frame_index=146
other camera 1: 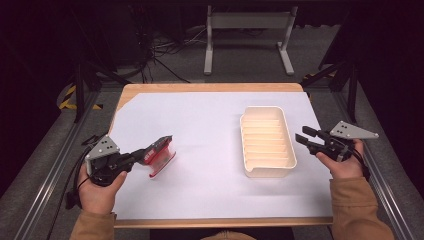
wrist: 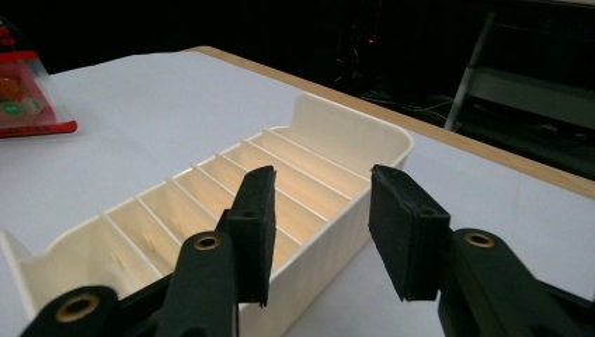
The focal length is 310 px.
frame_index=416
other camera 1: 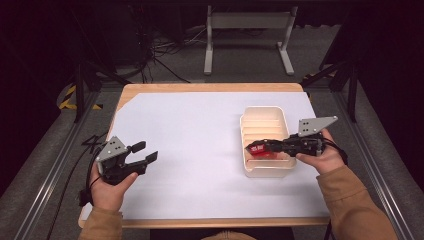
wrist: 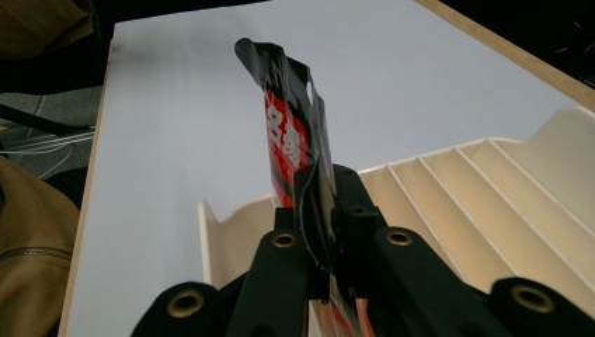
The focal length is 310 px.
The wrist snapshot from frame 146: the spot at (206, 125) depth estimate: 0.411 metres
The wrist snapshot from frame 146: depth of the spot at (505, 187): 0.332 metres
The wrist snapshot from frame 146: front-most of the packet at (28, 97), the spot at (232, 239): The spot at (232, 239)
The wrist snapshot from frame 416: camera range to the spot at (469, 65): 0.392 metres
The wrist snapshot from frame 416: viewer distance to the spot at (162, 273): 0.218 metres
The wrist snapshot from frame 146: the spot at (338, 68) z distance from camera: 1.739 metres
